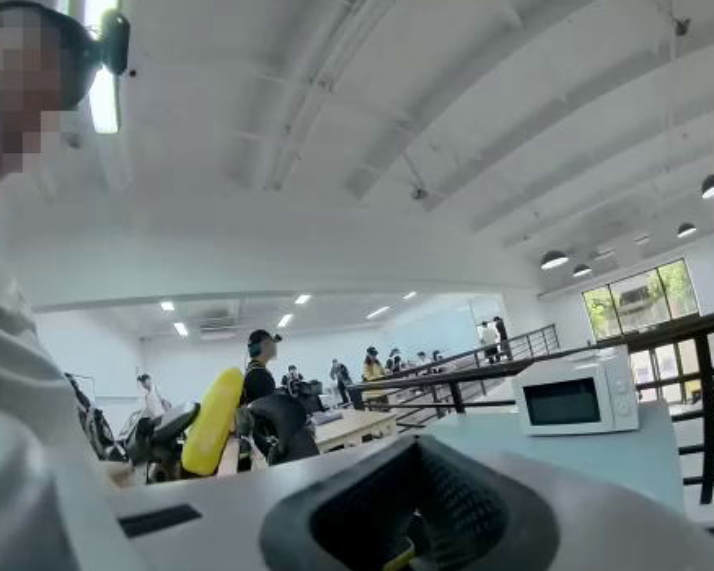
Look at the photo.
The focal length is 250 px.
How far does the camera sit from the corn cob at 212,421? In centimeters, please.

about 31.3 centimeters

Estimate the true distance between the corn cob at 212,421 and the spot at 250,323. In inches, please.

about 278.2 inches

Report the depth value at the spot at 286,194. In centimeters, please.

about 308.9 centimeters

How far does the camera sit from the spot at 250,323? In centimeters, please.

about 677.5 centimeters

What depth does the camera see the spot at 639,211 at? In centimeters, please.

about 354.4 centimeters

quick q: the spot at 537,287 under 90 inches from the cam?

no

